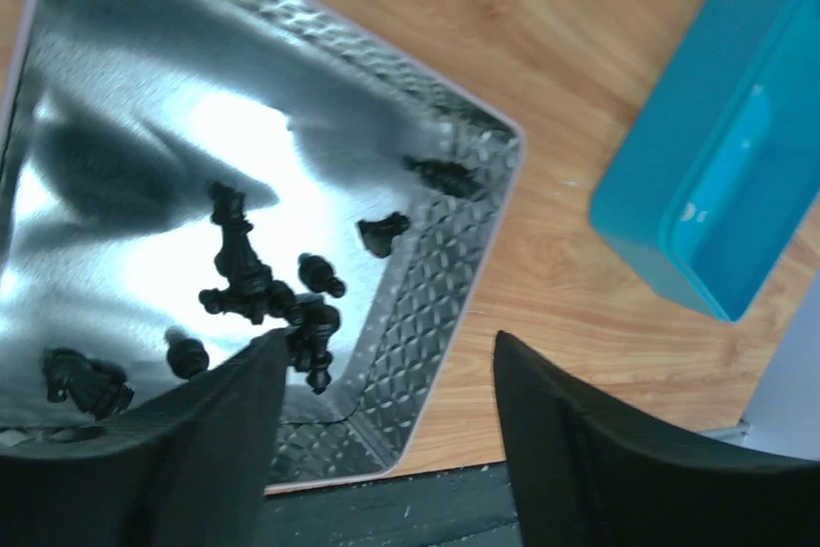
the black pawn located at (316, 272) distance from fingertips (inches): 3
the silver tray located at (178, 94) left or right of hand: left
jaw tips to the silver tray forward along the tool axis (inches): 3
